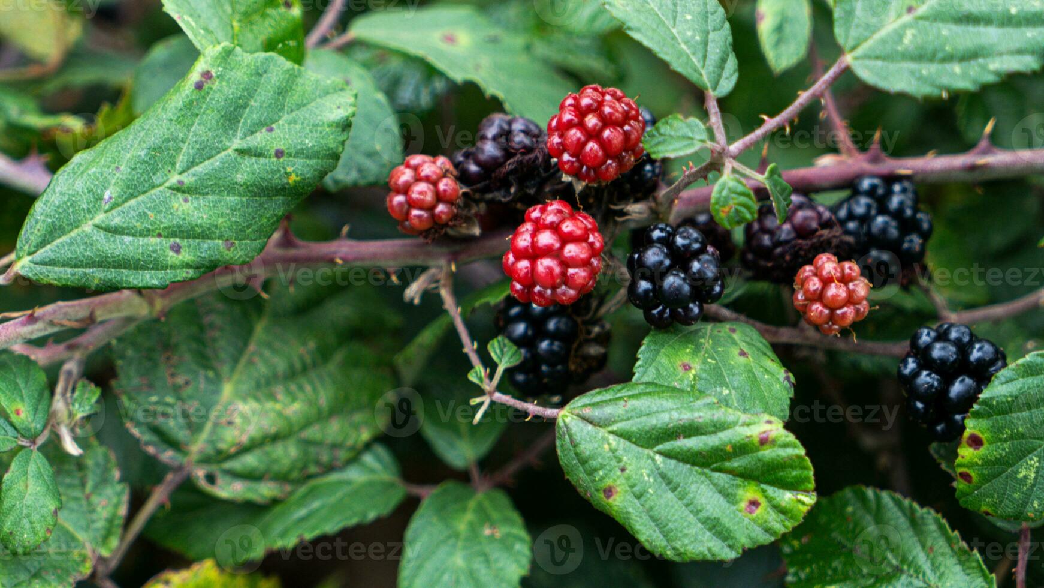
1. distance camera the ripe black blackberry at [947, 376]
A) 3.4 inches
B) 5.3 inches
B
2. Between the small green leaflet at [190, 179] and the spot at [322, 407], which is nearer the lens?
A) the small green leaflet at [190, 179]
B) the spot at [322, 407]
A
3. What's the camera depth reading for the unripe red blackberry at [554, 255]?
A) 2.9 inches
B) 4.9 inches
B
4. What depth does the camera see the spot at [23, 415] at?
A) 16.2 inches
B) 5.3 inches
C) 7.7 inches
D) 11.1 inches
B
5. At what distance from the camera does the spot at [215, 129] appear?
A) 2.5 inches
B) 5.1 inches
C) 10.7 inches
B
